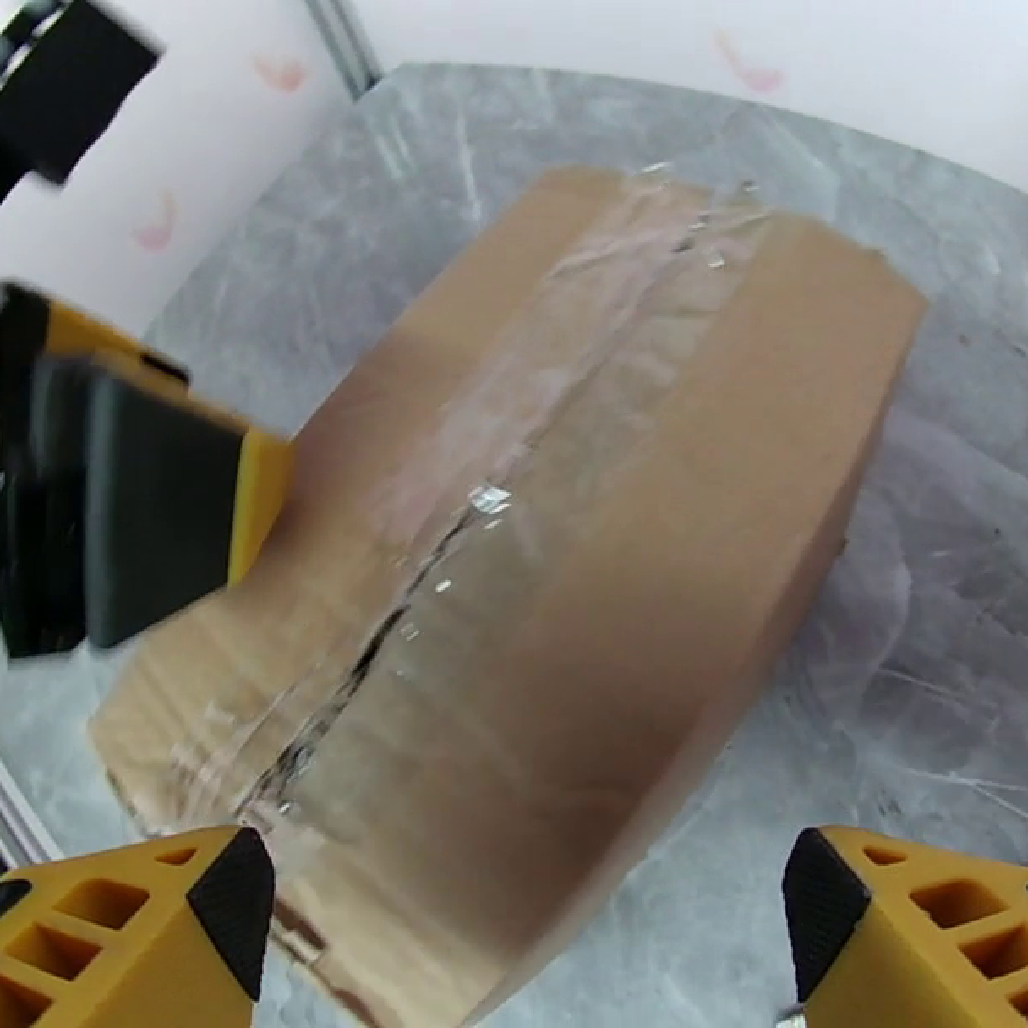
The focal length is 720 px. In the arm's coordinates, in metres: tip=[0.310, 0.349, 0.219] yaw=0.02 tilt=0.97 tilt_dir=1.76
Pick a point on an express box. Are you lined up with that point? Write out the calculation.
Express box: pixel (558, 558)
Where the gripper would land, going straight down: (587, 862)
Offset right in the image ≈ -0.004 m
Offset up in the image ≈ 0.063 m
Image right, in the arm's axes = (cos(yaw), sin(yaw)) = (cos(0.02), sin(0.02)) = (1.000, 0.020)
Image up, in the arm's axes = (-sin(yaw), cos(yaw)) = (-0.020, 1.000)
Move = offset right · image right + offset up · image up = -0.004 · (1.000, 0.020) + 0.063 · (-0.020, 1.000) = (-0.005, 0.063) m
Target = tip + move = (0.310, 0.349) + (-0.005, 0.063) = (0.305, 0.412) m
Length of the move = √((-0.005)² + 0.063²) = 0.063 m
Lined up (within 0.02 m)? 0.063 ≥ 0.02, so no
